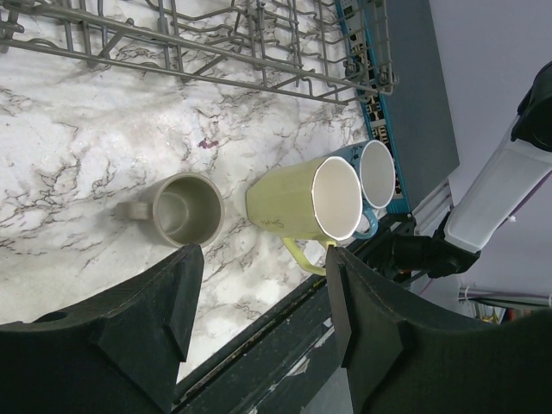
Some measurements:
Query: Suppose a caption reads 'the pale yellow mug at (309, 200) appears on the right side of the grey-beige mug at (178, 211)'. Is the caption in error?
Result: No.
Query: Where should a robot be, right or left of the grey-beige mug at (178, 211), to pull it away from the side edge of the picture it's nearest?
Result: Right.
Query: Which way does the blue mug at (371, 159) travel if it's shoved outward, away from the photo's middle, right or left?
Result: Right.
